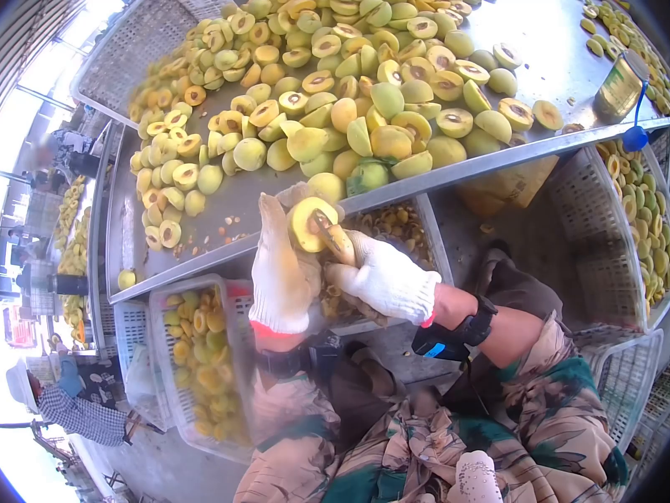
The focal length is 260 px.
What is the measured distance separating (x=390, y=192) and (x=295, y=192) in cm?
12.0

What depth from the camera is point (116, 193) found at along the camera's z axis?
57.9 centimetres

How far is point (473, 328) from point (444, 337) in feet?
0.13

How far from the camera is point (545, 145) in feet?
0.80

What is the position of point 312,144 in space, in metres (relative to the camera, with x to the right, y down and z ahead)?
(-0.032, -0.154, 0.346)

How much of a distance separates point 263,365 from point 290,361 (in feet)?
0.11

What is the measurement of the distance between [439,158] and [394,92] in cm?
11.3

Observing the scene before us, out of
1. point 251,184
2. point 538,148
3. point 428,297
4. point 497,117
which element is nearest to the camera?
point 428,297

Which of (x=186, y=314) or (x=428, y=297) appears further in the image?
(x=186, y=314)

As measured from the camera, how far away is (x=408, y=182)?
0.986ft

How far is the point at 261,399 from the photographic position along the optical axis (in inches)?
10.31

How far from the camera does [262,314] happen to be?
0.803 ft

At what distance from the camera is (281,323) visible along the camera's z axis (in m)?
0.25

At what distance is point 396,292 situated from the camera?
0.748ft

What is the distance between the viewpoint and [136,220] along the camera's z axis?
0.56 m

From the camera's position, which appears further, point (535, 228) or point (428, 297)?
point (535, 228)

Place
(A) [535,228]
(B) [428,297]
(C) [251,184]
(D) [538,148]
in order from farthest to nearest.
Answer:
(A) [535,228], (C) [251,184], (D) [538,148], (B) [428,297]

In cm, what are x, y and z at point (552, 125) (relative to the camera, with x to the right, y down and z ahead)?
(35.7, -20.2, 26.5)

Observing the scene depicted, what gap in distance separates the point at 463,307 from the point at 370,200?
0.559ft

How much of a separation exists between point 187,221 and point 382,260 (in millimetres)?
443

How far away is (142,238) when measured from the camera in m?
0.54

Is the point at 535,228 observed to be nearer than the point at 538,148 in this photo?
No

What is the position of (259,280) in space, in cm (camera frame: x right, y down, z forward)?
(-7.4, 2.9, 24.5)
